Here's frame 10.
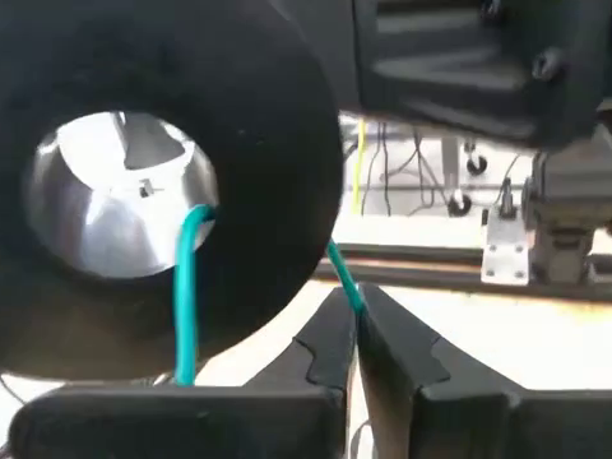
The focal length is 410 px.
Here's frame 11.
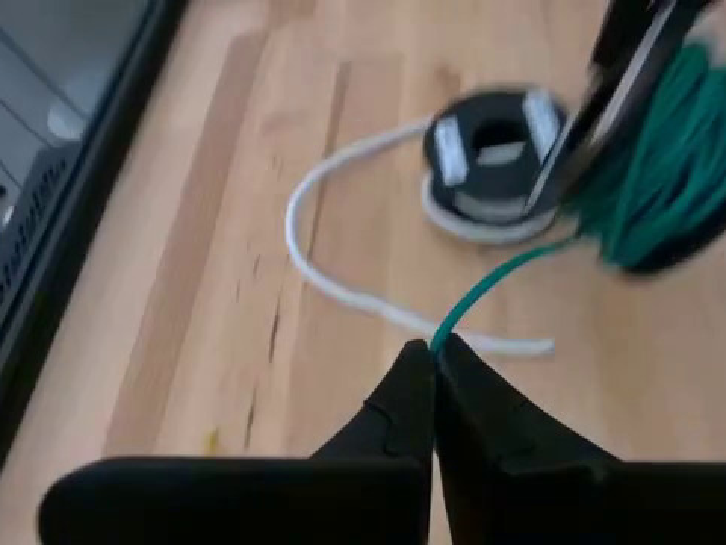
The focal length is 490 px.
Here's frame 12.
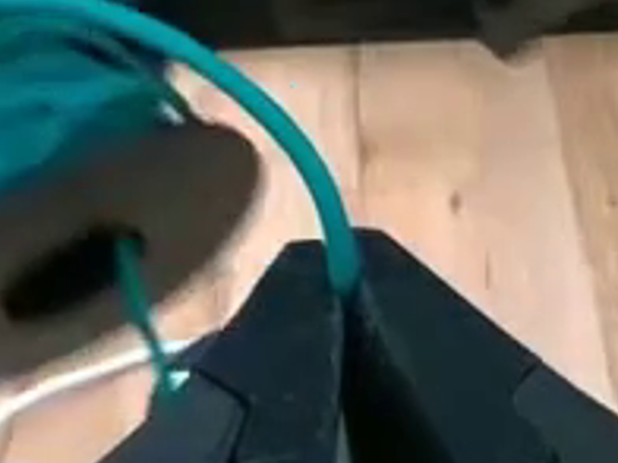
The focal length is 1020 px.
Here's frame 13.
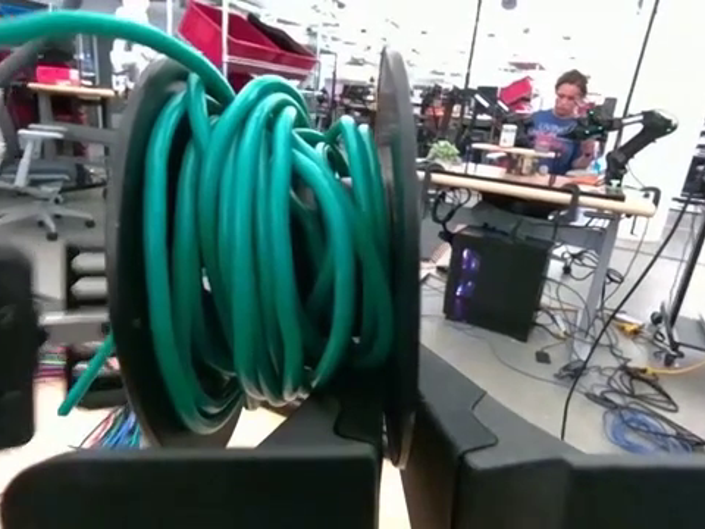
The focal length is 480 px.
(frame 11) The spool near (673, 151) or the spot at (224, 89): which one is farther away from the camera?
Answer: spot at (224, 89)
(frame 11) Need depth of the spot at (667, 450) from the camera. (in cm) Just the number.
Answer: 17.0
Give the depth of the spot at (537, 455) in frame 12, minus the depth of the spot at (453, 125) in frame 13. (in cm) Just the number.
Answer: -252.9
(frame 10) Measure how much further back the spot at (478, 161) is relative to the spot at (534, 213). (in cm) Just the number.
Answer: 214.4
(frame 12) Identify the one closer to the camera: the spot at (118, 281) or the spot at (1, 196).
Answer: spot at (1, 196)
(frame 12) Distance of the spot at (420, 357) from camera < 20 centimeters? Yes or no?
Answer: yes
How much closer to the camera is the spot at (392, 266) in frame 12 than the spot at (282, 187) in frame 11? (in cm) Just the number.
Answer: 18.3
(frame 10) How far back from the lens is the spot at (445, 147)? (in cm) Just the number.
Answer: 204.2
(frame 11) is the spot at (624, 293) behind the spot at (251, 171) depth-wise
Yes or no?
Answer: no
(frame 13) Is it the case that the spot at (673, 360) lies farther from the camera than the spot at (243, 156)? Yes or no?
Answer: yes
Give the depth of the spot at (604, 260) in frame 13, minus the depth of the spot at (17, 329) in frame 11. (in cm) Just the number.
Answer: 211.4
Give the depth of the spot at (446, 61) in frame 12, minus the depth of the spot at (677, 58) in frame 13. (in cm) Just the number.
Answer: -312.0
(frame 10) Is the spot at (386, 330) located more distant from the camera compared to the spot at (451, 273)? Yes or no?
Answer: no
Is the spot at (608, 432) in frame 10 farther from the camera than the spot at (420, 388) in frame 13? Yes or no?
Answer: no
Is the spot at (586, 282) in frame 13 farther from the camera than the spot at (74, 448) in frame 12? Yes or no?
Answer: yes
